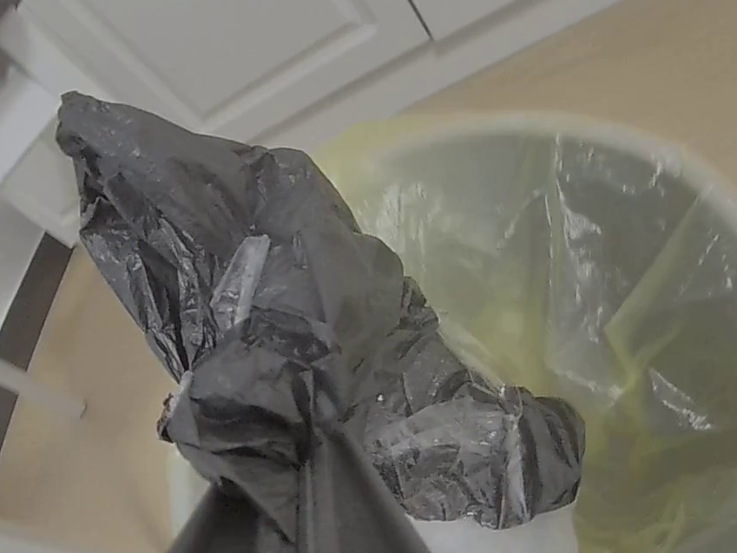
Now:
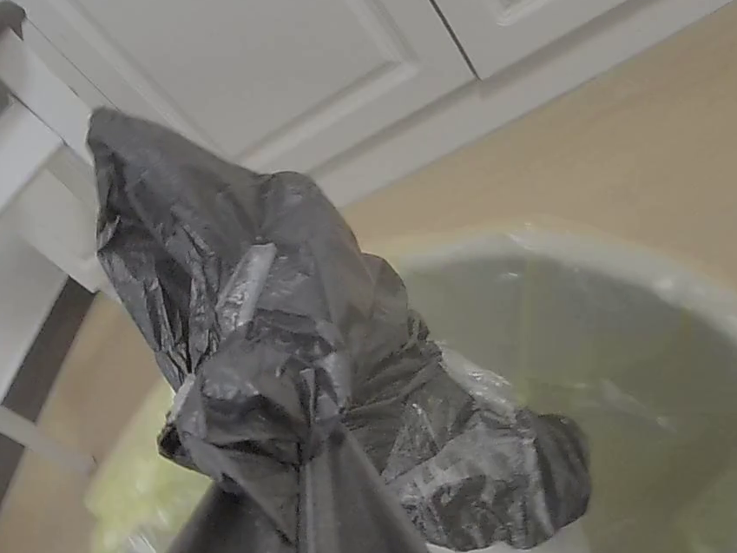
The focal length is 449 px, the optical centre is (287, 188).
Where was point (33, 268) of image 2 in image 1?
[14, 227]
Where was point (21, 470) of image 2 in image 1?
[15, 416]
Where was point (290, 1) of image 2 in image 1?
out of view
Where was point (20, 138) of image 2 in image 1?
[20, 111]
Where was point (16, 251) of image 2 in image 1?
[1, 213]
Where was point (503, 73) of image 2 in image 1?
[455, 35]
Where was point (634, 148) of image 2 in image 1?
[572, 107]
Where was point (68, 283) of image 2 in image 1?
[45, 239]
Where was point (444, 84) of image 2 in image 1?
[401, 45]
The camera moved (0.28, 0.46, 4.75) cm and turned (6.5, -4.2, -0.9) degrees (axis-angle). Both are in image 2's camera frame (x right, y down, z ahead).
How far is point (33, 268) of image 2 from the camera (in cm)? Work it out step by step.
Same point in image 1: (14, 227)
Lens distortion: too large to triangulate
Depth ≈ 97.2 cm
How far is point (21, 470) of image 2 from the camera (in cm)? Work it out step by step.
Same point in image 1: (15, 416)
Lens distortion: too large to triangulate
Depth ≈ 72.3 cm
